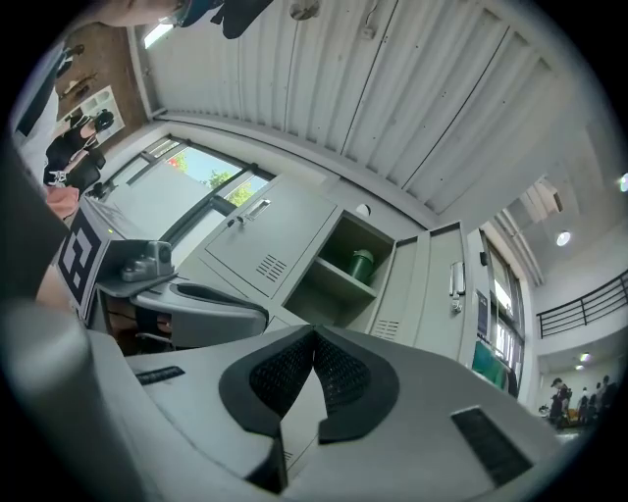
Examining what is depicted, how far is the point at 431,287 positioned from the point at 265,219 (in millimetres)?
518

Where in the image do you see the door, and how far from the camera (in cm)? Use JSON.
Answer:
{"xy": [433, 285], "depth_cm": 30.6}

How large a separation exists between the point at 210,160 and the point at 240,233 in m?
2.108

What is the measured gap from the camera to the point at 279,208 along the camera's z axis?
1.630 feet

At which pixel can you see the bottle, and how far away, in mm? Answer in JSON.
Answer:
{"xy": [363, 263], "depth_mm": 545}

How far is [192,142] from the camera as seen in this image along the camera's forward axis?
1716mm

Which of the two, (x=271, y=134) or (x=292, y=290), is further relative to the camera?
(x=271, y=134)

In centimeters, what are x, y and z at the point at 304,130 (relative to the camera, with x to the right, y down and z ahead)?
(-9.8, -124.6, 129.8)

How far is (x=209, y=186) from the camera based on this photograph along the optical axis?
140.9cm

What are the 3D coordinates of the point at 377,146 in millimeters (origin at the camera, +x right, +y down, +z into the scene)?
(574, -942, 1124)

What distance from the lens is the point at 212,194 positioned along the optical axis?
1.247 metres

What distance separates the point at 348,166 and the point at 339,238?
0.998 m

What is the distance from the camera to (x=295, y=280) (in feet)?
1.303

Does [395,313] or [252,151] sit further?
[252,151]

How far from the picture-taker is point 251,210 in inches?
18.64

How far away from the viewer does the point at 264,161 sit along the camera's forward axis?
148.3cm

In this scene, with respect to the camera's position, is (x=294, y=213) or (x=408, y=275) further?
(x=294, y=213)

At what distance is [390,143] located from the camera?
1.043 meters

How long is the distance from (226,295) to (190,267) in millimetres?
359
